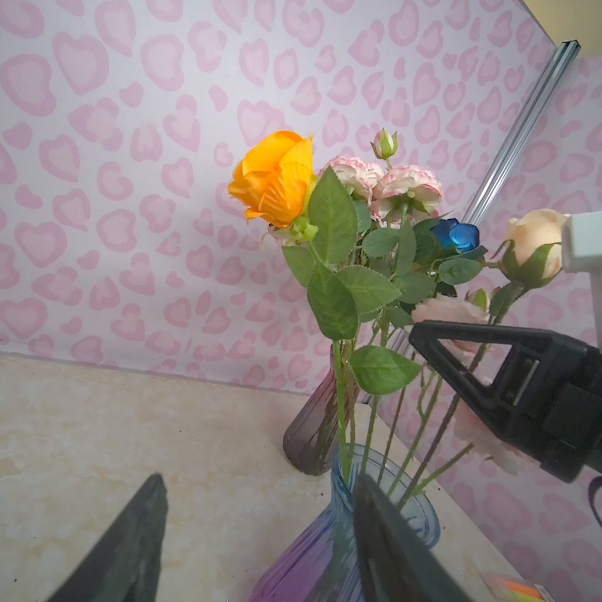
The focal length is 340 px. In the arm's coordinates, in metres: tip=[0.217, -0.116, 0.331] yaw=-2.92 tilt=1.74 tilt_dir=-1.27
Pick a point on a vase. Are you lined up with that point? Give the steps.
Vase: pixel (314, 573)
Spot straight below the gripper: below the image
Error right in the image: about 0.146 m
Error up in the image: about 0.158 m
Image right, in the arm's axes = (cos(yaw), sin(yaw)) = (cos(-2.92), sin(-2.92)) = (-0.976, -0.220)
Image up, in the arm's axes = (-sin(yaw), cos(yaw)) = (0.220, -0.976)
Move = error right * image right + error up * image up = 0.146 * (-0.976, -0.220) + 0.158 * (0.220, -0.976) = (-0.108, -0.186) m
Target = tip + move = (0.217, -0.116) + (-0.108, -0.186) = (0.109, -0.302) m
Distance to move = sqrt((-0.108)^2 + (-0.186)^2) = 0.215 m
Lined up (within 0.02 m)? 0.215 >= 0.02, so no
